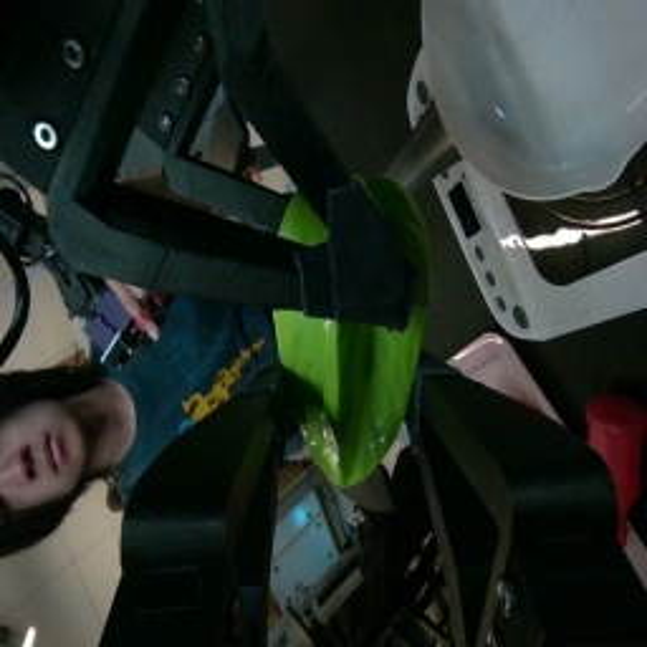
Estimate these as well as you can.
Of the two, the point at 203,430 and the point at 190,574, the one nearest the camera is the point at 190,574.
Between the point at 147,483 and the point at 468,387, the lens is nearest to the point at 147,483.
The point at 605,562 is at a depth of 6.9 cm.
Along the camera's viewing axis, the point at 218,620 is 6.6 cm out.
